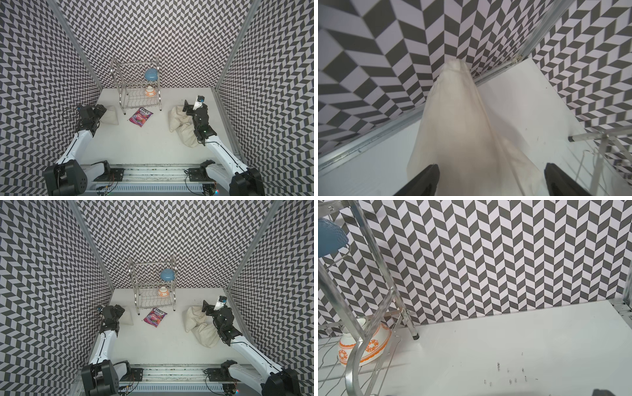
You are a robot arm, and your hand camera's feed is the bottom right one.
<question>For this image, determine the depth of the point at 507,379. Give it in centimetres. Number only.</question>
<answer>40.6</answer>
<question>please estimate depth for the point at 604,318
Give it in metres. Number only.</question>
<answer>0.491</answer>
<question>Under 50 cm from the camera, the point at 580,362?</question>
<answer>yes</answer>
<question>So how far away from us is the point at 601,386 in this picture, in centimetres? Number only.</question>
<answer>36.9</answer>
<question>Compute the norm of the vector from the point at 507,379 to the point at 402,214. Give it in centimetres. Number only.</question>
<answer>40.5</answer>
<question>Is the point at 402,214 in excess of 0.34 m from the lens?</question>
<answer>yes</answer>
